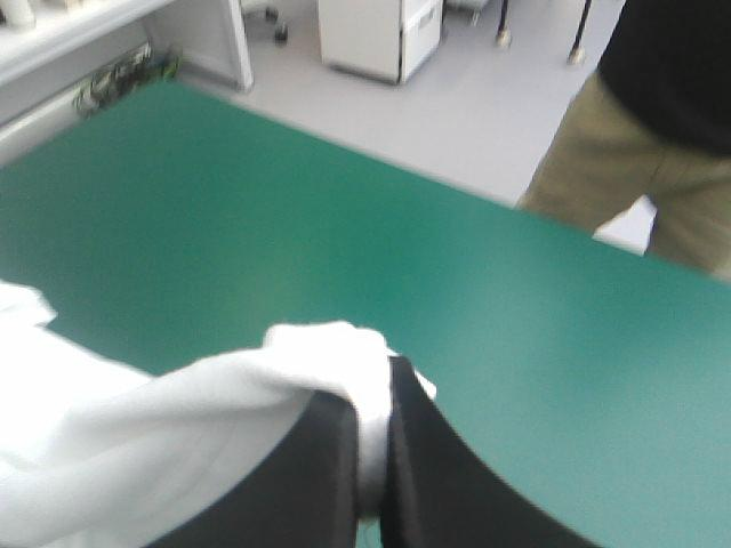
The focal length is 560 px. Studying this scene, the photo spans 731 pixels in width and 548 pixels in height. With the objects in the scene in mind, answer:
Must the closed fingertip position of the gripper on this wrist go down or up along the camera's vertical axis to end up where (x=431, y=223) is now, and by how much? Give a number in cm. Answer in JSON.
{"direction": "up", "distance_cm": 6.6}

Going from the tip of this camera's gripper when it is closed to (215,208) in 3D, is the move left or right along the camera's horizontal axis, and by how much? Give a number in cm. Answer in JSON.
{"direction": "left", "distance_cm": 21.1}

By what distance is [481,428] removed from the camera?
0.560 metres

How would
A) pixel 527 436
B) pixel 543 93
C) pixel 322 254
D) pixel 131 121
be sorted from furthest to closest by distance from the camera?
pixel 543 93 → pixel 131 121 → pixel 322 254 → pixel 527 436

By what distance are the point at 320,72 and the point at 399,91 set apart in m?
0.426

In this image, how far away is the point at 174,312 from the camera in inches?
26.28

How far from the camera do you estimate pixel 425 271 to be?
0.710 m

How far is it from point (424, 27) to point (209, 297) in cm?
229.1

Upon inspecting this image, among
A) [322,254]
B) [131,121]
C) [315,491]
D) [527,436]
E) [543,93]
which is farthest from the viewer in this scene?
[543,93]

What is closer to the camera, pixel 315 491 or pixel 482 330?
pixel 315 491

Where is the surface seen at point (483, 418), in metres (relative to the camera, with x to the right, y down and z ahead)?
(0.119, 0.171, 0.567)

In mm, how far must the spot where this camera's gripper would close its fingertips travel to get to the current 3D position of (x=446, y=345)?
521

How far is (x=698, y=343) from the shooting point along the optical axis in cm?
62.9

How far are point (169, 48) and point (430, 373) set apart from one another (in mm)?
2672

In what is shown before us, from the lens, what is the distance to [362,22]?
2.519 meters

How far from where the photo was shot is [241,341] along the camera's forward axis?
2.090 ft

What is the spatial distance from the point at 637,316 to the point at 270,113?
2.132 metres

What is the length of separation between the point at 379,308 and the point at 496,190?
1576 millimetres

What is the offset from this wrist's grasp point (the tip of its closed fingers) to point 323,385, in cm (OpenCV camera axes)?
(-0.9, -0.7, -1.9)

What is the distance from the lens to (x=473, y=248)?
73.9 cm

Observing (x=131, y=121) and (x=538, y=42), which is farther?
(x=538, y=42)

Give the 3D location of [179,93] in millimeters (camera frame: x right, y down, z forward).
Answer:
(-332, -278, 1021)

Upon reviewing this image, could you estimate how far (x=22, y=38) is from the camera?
64.78 inches

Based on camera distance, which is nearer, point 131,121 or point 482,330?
point 482,330

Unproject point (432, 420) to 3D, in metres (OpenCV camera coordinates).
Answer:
(0.011, 0.028, 0.091)

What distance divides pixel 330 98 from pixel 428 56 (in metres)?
0.617

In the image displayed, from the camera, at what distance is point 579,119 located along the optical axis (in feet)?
2.867
